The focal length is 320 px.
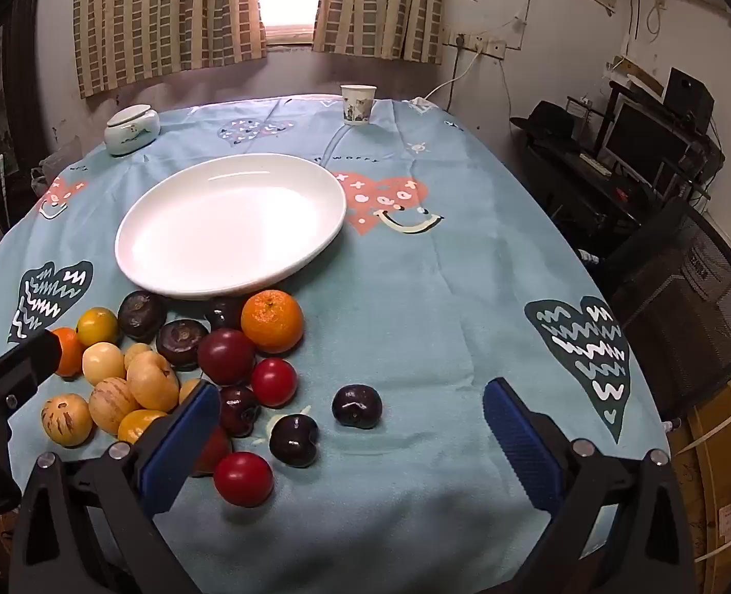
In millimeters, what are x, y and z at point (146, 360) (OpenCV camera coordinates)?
(-146, 44, 171)

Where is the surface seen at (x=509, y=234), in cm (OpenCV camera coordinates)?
(17.3, -7.5, 34.8)

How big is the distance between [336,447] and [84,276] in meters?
0.335

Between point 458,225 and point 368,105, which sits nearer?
point 458,225

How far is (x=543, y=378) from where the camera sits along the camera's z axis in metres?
0.222

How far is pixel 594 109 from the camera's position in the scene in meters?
0.954

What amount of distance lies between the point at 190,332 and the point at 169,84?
1.339 metres

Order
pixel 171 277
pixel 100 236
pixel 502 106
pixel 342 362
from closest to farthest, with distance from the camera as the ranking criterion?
pixel 342 362 < pixel 171 277 < pixel 100 236 < pixel 502 106

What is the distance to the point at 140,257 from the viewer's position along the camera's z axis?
267 millimetres

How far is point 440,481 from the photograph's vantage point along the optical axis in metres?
0.168

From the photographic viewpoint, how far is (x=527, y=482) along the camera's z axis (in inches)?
2.82

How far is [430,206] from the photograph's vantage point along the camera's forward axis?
1.238ft

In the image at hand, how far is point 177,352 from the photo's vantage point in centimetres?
19.9

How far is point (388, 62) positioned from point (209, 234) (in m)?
1.128

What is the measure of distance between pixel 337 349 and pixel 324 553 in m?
0.148

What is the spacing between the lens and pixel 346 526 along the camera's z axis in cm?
14.7

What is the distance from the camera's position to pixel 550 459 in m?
0.063

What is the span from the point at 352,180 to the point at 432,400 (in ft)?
1.021

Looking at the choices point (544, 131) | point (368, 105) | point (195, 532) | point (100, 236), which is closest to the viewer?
point (195, 532)

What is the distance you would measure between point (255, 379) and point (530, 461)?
0.169 m

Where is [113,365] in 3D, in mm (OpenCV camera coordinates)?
(-188, 52, 178)

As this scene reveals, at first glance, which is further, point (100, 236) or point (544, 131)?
point (544, 131)

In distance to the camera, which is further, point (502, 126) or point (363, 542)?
point (502, 126)
